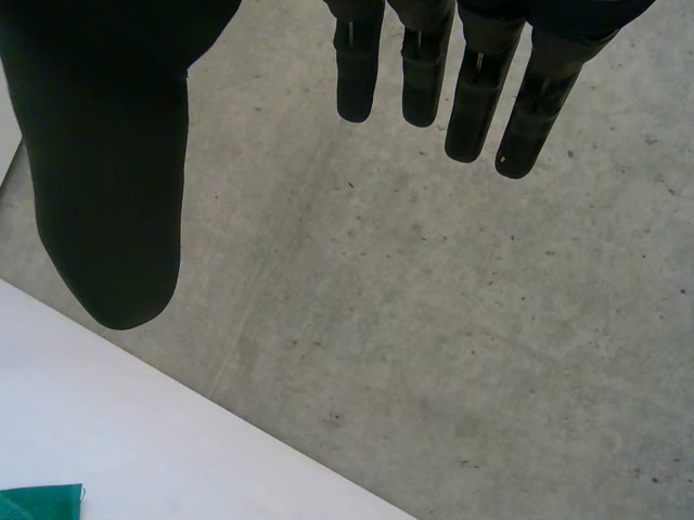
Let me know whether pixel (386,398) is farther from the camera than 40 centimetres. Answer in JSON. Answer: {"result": true}
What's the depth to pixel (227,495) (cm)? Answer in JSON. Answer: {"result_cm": 49.8}
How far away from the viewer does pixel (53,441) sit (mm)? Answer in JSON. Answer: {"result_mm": 462}
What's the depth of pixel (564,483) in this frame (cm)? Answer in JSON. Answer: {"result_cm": 60.5}
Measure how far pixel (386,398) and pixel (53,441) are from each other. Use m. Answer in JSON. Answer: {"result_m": 0.435}
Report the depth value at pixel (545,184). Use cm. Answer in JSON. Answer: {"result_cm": 64.3}
